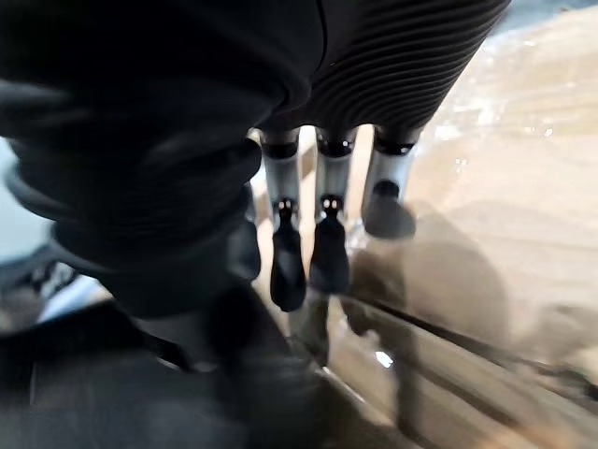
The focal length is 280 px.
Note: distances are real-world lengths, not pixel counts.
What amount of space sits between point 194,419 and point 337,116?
0.141m

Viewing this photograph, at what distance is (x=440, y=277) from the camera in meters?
0.134

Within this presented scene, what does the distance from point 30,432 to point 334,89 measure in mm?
233

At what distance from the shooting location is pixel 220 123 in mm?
53

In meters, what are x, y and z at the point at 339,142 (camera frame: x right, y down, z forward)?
(0.016, -0.033, 0.100)

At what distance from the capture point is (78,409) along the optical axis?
0.169 metres

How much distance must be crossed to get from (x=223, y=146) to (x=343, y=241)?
7.4cm

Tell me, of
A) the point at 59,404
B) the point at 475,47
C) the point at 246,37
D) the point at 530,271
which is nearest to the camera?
the point at 246,37

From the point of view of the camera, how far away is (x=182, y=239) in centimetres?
6.4

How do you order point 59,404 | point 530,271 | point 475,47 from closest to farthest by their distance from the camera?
point 475,47 < point 530,271 < point 59,404

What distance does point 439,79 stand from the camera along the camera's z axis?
0.072 meters

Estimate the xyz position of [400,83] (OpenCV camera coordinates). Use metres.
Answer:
(0.026, -0.038, 0.070)

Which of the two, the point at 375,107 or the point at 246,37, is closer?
the point at 246,37

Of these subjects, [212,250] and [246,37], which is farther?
[212,250]

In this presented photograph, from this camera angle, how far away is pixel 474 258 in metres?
0.130

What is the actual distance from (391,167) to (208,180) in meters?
0.073

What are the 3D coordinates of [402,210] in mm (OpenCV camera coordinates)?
(44, -11, 114)

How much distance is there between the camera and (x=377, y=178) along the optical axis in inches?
4.45

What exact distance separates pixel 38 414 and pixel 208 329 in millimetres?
163

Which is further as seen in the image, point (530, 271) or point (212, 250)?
point (530, 271)

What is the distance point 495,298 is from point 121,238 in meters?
0.133

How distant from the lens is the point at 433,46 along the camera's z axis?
0.062 m

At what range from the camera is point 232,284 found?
0.284 feet
